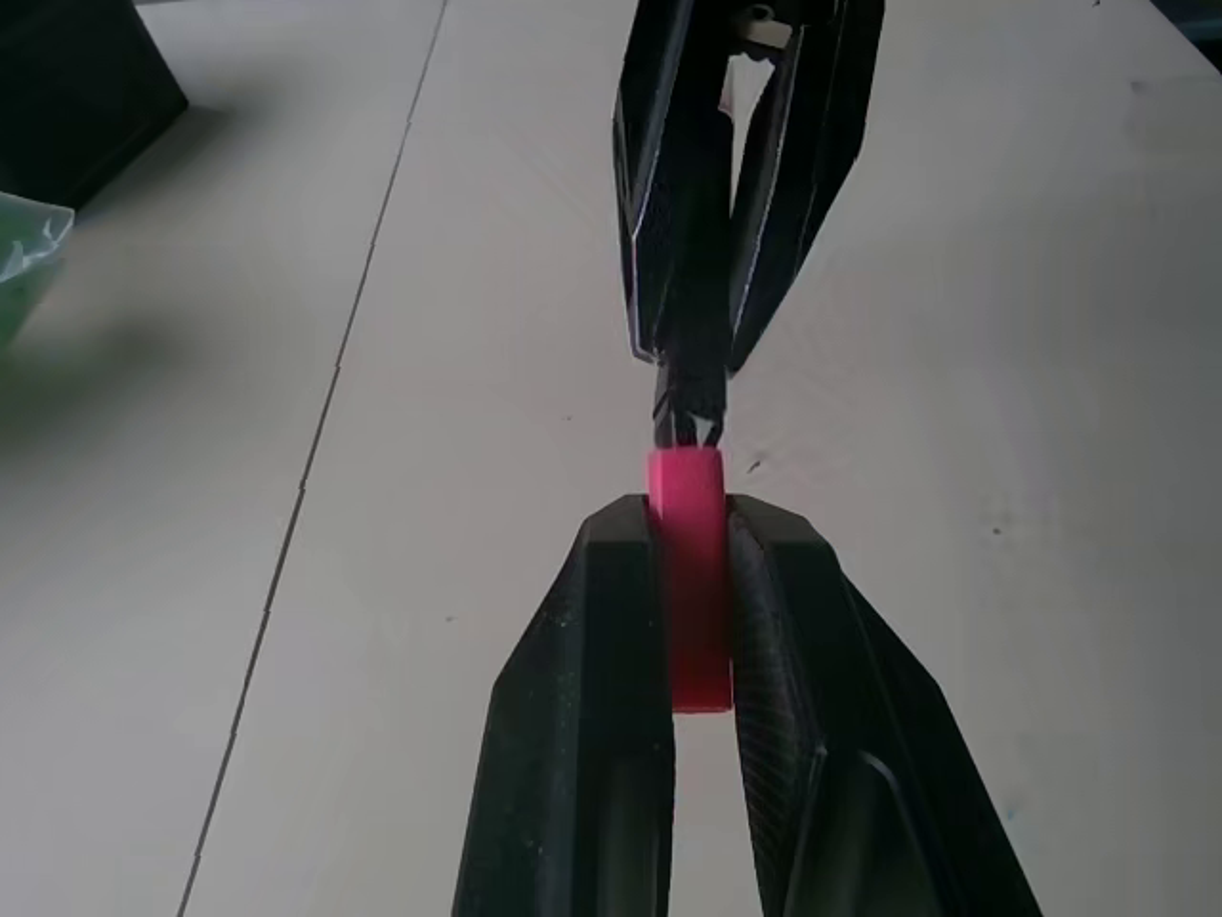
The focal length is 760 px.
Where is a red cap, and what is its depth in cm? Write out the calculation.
Position in the image: (688, 572)
Opposite edges: (682, 448), (706, 710)
Span in pixels = sqrt((706 - 682)**2 + (710 - 448)**2) = 263 px
True span ~ 3.3 cm
Depth = focal length * true span / span in pixels = 760 * 3.3 / 263 = 9.5 cm
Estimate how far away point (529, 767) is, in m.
0.060
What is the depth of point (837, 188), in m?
0.114
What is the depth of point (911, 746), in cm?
6.0
